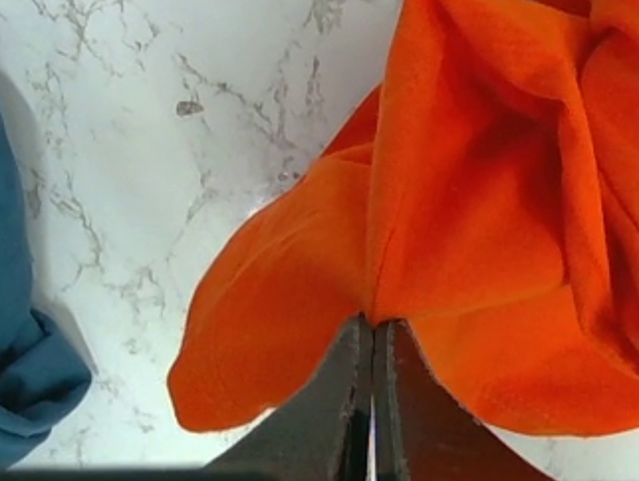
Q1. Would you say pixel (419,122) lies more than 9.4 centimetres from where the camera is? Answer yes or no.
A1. Yes.

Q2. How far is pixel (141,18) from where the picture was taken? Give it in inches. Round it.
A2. 12 inches from the camera.

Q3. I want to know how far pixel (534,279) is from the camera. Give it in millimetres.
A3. It's about 168 millimetres away.

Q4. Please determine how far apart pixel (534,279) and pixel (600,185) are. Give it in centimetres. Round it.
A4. Looks like 3 centimetres.

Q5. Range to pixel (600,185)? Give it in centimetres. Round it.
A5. I'd say 18 centimetres.

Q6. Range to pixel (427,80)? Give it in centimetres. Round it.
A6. I'd say 16 centimetres.

